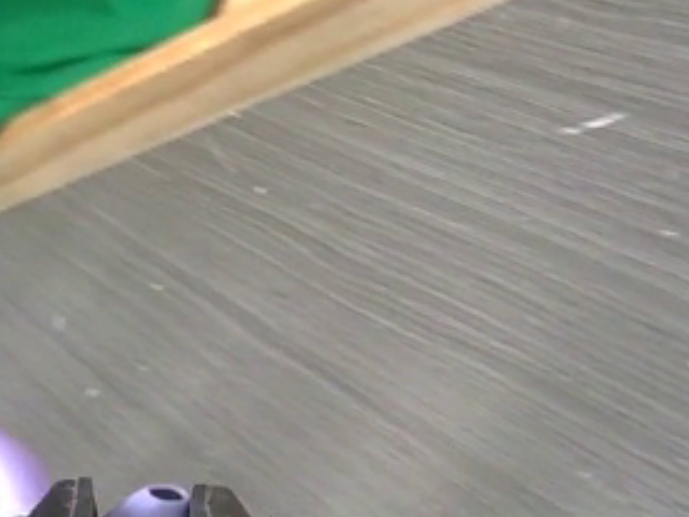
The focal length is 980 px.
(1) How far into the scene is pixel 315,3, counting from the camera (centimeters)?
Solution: 47.3 cm.
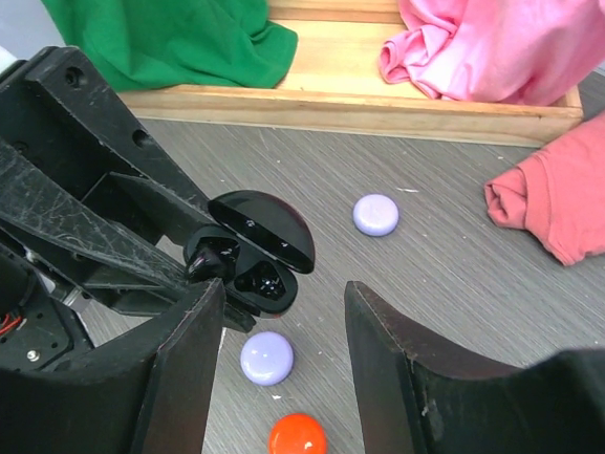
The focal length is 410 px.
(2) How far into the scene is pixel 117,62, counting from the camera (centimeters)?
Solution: 45.4 cm.
